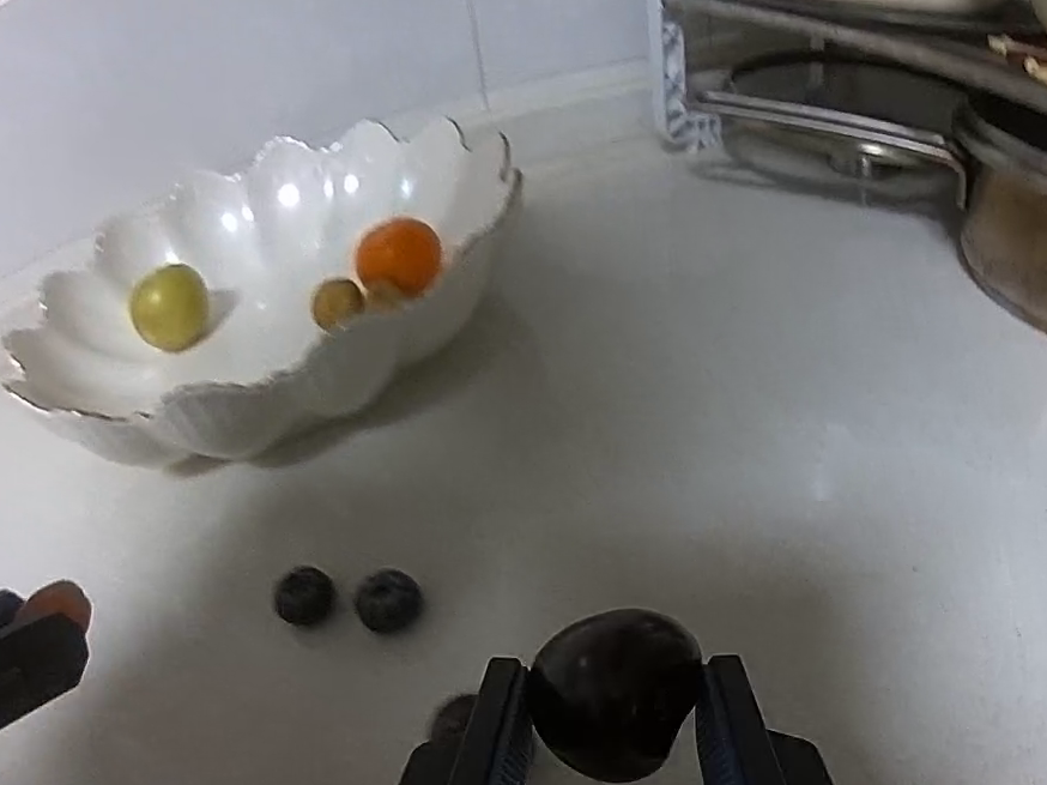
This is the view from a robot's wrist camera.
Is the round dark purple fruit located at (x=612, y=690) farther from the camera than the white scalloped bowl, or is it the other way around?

The white scalloped bowl is further away.

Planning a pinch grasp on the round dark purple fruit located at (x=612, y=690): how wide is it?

About 0.025 meters across.

